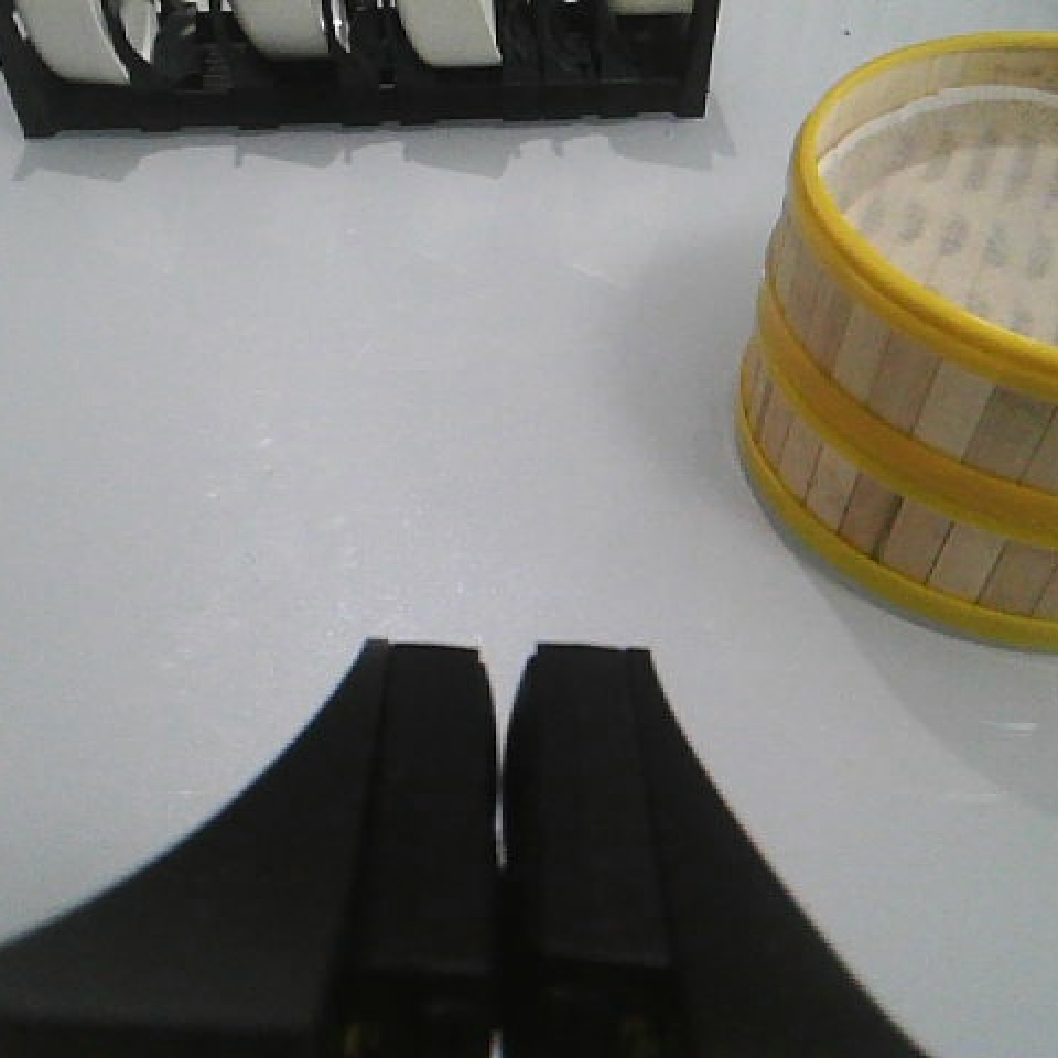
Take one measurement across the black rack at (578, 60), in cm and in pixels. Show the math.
Actual span ≈ 40.1 cm
Opposite edges: (3, 69), (708, 69)
Span in pixels = 708 − 3 = 705 px
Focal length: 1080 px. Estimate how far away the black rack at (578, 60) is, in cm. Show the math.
Depth = focal length × actual span ÷ span in pixels = 1080 × 40.1 ÷ 705 = 61.4 cm
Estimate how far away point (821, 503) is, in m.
0.41
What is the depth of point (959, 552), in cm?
37.8
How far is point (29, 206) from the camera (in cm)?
59.3
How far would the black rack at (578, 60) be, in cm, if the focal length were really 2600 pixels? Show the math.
Depth = focal length × actual span ÷ span in pixels = 2600 × 40.1 ÷ 705 = 147.9 cm
